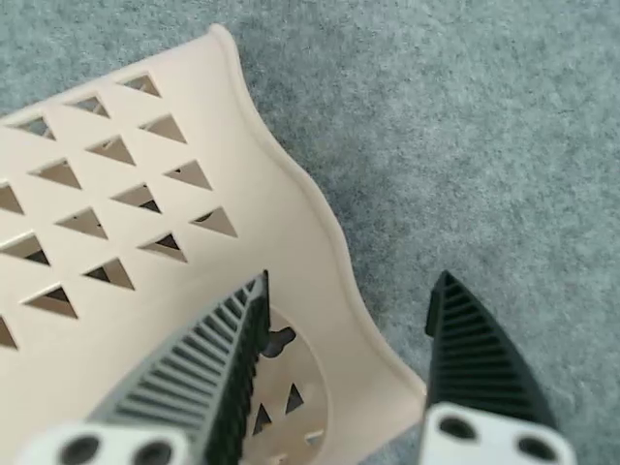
Could you estimate how much farther pixel (605, 114) is from the camera than pixel (573, 419) in inches? Number only. -> 1.3
Could you estimate how much farther pixel (392, 44) is from the camera than pixel (14, 35) in inches? Number only. -> 1.2
depth from camera for pixel (425, 188)
In inches, please. Number only. -> 8.0
Not the pixel distance, the real one: how far is pixel (512, 299) from pixel (573, 419) in inches? Number only. -> 2.3
How far away from the viewer does pixel (460, 168) sit in inches? Number only. -> 8.2
How much distance separates the camera from pixel (512, 299) in inches? Number only. -> 7.9
how far away is pixel (425, 188) from pixel (460, 168)
In inches, please. Number only. -> 0.8
